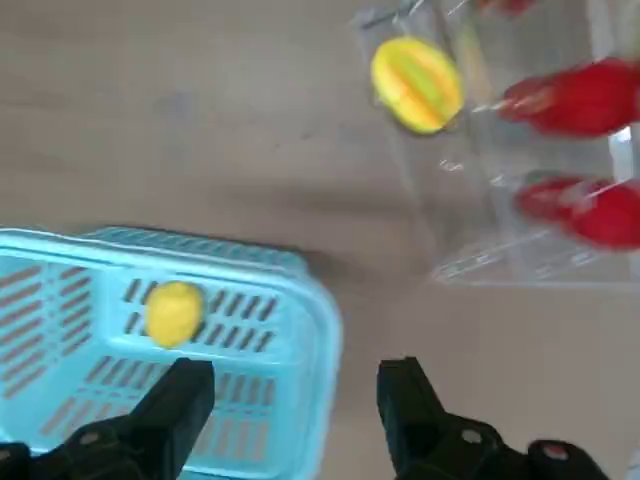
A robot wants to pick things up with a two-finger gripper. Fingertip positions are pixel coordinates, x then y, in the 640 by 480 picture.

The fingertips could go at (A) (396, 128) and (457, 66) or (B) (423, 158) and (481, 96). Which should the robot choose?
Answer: A

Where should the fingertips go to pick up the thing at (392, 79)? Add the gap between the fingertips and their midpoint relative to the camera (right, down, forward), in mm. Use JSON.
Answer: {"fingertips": [[387, 121], [443, 48]], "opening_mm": 90, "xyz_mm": [96, -166, 402]}

